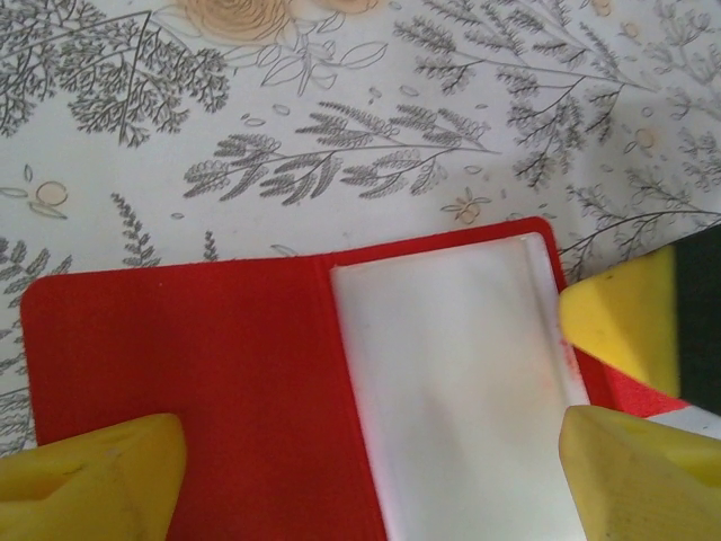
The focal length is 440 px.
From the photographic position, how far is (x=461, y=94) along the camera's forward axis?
166 millimetres

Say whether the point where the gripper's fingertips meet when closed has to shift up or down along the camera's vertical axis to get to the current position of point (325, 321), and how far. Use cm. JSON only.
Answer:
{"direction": "up", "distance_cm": 1.9}

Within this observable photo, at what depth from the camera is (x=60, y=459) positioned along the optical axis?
0.072 metres

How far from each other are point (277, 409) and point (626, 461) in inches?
3.39

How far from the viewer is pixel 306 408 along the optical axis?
12.6 cm

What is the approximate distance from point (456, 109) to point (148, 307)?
0.126 metres

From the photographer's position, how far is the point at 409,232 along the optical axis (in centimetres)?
14.8

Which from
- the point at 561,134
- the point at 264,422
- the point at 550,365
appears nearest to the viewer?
the point at 264,422

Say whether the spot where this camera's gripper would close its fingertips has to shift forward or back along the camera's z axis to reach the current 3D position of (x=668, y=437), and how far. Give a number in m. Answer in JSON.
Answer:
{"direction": "back", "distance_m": 0.020}

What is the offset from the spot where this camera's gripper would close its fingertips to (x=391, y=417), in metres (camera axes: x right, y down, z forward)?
(0.006, 0.010, 0.039)

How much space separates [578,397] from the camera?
5.88 inches

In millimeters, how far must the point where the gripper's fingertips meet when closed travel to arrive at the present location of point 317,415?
37

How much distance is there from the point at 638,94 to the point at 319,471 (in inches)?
7.91

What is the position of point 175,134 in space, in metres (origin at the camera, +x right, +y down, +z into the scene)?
(-0.059, -0.042, 0.135)

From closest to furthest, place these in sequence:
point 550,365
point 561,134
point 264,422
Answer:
1. point 264,422
2. point 550,365
3. point 561,134

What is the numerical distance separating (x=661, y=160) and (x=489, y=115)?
82 mm

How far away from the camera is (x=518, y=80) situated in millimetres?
175

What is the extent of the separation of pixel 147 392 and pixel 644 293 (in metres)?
0.129

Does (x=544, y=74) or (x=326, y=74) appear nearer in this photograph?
(x=326, y=74)

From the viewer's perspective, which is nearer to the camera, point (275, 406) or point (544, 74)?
point (275, 406)

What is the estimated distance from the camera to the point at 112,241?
0.405 feet

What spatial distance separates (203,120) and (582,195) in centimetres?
14.1

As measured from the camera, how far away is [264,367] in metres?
0.126

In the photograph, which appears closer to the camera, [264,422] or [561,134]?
[264,422]

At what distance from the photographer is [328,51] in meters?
0.155

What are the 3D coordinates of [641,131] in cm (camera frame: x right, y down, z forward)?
(11.9, -6.0, 18.7)

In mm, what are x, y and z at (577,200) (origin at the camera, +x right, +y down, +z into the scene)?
(83, -28, 169)
